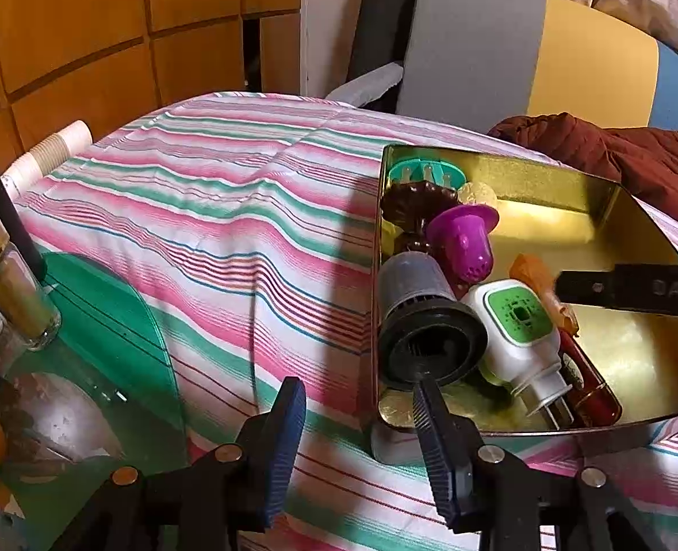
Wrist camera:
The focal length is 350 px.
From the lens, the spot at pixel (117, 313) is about 0.228 metres away.
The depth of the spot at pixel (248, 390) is 0.189 metres.
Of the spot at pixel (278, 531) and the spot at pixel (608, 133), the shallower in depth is the spot at pixel (278, 531).
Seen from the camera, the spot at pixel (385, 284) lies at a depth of 0.188 metres.
